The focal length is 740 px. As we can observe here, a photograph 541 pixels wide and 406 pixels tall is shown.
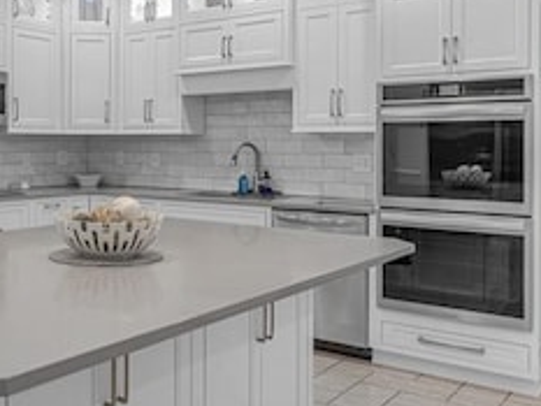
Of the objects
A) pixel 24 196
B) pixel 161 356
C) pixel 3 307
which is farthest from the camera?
pixel 24 196

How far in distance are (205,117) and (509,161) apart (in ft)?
7.69

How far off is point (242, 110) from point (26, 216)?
1.76 meters

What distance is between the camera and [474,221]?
4086mm

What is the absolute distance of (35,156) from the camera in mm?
5739

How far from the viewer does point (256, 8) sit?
4905 mm

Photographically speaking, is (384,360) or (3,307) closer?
(3,307)

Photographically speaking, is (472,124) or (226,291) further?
(472,124)

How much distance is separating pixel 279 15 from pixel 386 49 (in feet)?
2.89

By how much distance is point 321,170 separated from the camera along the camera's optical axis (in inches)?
204

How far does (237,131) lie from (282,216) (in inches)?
46.4

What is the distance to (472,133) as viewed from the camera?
4050 mm

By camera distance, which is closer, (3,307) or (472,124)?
(3,307)

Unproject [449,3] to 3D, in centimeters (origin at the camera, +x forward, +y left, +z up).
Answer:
(408, -89, 105)

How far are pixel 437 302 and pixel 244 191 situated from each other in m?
1.55

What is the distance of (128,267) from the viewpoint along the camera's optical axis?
212 centimetres

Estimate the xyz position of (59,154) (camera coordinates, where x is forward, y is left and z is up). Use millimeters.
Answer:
(5972, 1772, 407)

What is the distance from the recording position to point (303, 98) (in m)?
4.84

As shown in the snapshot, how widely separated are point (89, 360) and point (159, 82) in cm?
432

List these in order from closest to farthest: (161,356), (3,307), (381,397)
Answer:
(3,307)
(161,356)
(381,397)

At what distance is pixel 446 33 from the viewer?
4094mm

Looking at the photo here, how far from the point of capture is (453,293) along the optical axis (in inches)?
165

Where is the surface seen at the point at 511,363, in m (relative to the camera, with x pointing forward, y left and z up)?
(4.07, -1.14, -0.78)
